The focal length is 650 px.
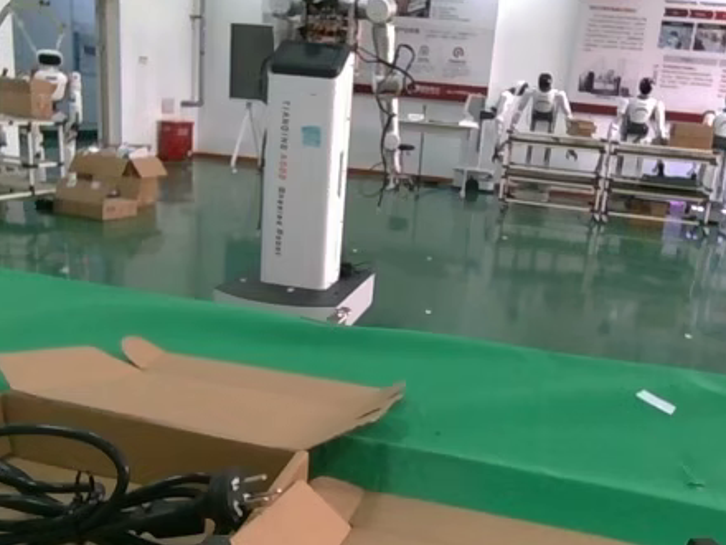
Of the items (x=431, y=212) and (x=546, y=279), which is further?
(x=431, y=212)

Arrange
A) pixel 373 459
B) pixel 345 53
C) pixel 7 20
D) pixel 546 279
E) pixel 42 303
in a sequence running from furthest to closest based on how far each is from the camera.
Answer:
pixel 7 20 > pixel 546 279 > pixel 345 53 > pixel 42 303 > pixel 373 459

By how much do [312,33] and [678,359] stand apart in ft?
7.019

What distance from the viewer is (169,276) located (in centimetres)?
364.3

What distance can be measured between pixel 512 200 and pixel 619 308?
104.08 inches

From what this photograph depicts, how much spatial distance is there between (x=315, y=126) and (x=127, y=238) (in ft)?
7.617

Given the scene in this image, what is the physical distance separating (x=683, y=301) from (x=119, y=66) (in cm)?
540.6

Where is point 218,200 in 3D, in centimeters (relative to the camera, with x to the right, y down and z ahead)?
(-121.0, -60.4, 557.1)

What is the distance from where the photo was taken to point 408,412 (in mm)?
590

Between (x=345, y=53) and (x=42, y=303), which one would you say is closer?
(x=42, y=303)

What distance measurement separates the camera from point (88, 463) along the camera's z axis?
19.17 inches

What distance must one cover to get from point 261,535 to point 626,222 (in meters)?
5.861

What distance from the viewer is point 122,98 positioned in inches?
253.21

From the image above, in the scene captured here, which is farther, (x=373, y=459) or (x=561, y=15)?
(x=561, y=15)

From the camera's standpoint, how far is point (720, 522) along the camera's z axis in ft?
1.449

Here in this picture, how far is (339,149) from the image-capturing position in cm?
256.5

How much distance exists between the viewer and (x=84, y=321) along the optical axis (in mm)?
792

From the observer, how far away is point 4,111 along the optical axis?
4.776m

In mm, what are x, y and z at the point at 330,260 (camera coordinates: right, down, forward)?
(-129, -50, 2693)

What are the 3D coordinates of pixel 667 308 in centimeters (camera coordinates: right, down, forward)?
(171.9, 20.0, 353.0)

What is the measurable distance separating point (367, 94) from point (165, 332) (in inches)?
224.23

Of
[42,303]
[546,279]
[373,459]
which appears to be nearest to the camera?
[373,459]

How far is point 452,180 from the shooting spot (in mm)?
6557
